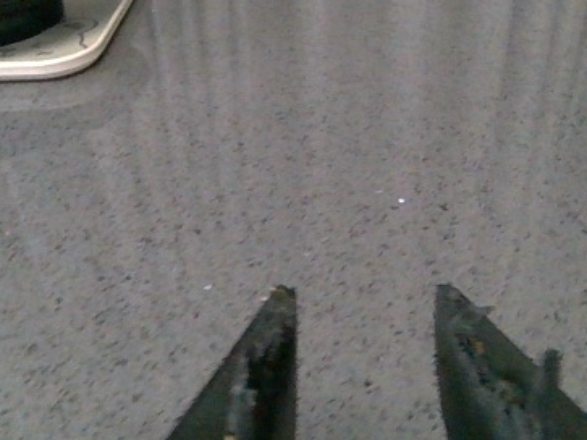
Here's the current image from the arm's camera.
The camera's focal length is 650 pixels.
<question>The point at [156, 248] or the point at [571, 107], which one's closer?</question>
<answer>the point at [156, 248]</answer>
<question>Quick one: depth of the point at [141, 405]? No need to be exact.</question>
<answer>approx. 203 mm</answer>
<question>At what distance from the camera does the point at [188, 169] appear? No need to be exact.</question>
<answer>approx. 313 mm</answer>
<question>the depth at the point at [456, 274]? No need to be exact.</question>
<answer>approx. 247 mm</answer>
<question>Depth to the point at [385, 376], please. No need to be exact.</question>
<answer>approx. 210 mm</answer>
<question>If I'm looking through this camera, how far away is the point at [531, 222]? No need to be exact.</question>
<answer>approx. 271 mm</answer>
